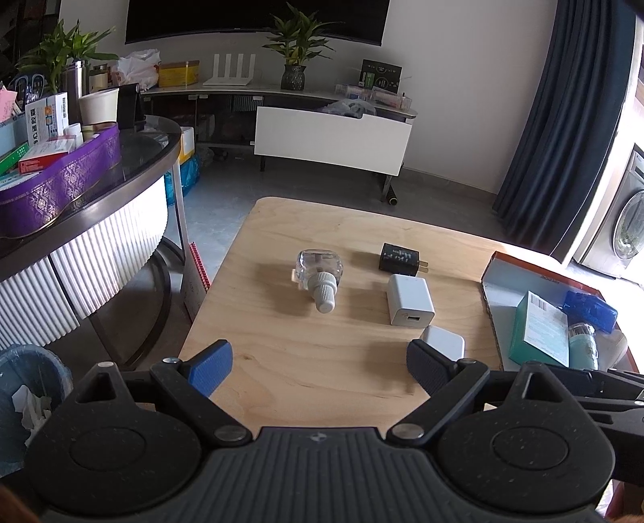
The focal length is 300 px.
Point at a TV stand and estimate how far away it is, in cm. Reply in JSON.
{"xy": [278, 122], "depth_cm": 102.4}
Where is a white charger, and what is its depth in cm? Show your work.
Location: (407, 293)
Opposite edges: (387, 299), (432, 303)
Span in pixels = √((432 − 387)² + (303 − 299)²) = 45 px
True span ≈ 4.5 cm
Depth = focal length × true span / span in pixels = 300 × 4.5 / 45 = 30.0 cm
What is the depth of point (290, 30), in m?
0.932
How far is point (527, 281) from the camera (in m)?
0.343
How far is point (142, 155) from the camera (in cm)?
39.8
